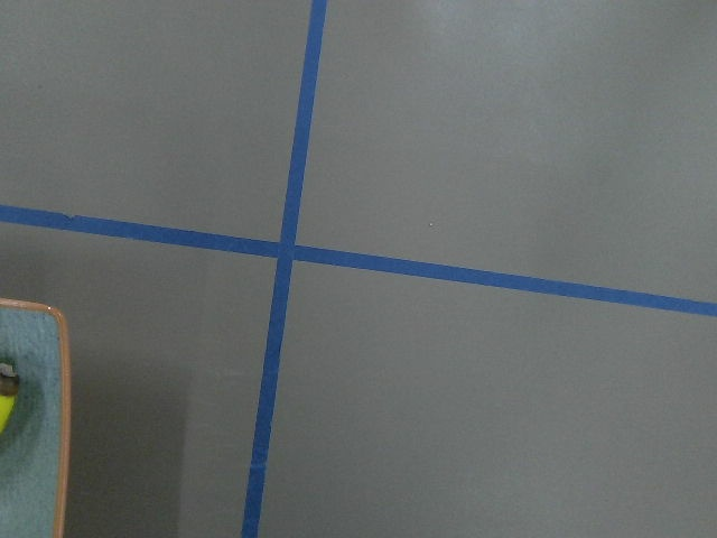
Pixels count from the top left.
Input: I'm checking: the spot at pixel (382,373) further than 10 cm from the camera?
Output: Yes.
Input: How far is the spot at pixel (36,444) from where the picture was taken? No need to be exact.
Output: It's roughly 26 cm from the lens.
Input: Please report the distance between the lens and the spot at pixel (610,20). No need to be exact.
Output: Depth: 39 cm.
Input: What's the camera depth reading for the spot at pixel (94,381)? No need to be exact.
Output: Looks like 32 cm.
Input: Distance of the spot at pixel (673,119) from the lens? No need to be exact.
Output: Around 40 cm.
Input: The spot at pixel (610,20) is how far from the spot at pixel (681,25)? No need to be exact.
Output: Somewhere around 6 cm.
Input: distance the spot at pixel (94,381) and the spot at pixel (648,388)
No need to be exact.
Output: Looks like 38 cm.
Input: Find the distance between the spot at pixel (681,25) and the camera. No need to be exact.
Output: Its depth is about 40 cm.
